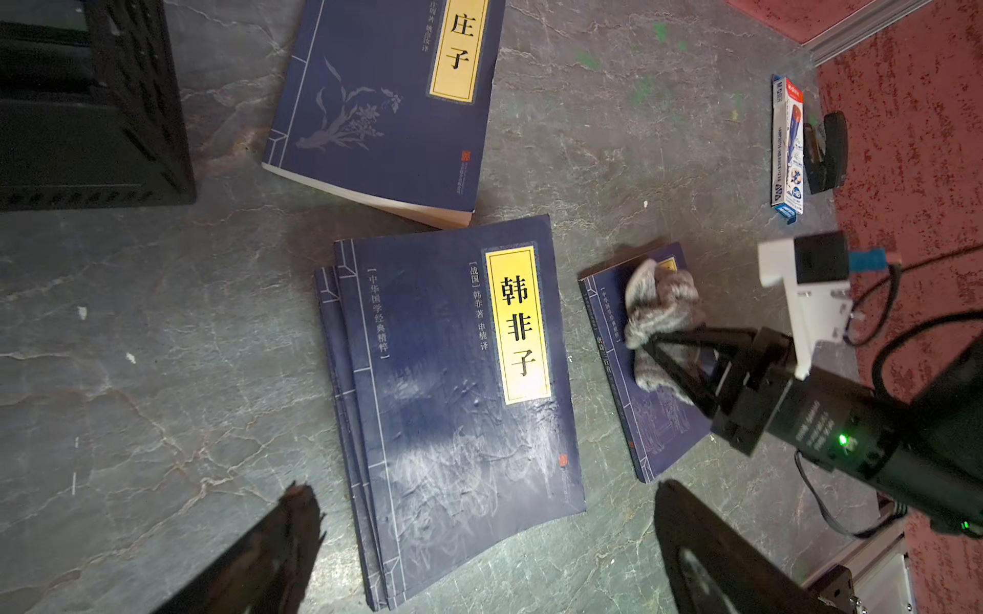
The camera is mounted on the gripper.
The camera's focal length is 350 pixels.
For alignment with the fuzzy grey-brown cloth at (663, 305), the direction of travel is right.
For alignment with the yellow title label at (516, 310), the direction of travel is right.
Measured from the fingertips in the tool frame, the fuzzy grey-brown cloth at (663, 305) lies 6 in to the right, 2 in down and 8 in forward.
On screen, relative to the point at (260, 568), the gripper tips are higher.
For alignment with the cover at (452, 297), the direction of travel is left.
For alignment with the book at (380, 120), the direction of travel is left.
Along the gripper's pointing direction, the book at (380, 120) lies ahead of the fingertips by 8 in.
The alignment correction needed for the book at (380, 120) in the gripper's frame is 3 in to the left and 3 in up.
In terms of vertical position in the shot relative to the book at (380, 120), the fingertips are further down.
